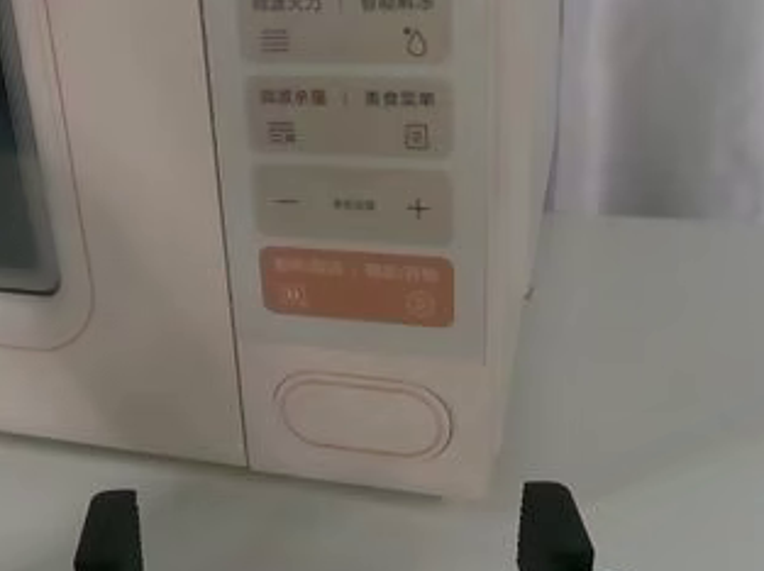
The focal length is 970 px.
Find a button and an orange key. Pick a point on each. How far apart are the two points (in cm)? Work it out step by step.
Button: pixel (362, 413), depth ~ 30.5 cm
Orange key: pixel (357, 291), depth ~ 28.8 cm
Gap in the image plane ~ 4.1 cm
Depth gap = 30.5 - 28.8 = 1.7 cm
Straight-line distance = sqrt(gap in the image plane**2 + depth gap**2) = sqrt(4.1**2 + 1.7**2) = 4.4 cm
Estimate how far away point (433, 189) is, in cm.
26.8
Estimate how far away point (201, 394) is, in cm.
32.2
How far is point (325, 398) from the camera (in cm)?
30.6
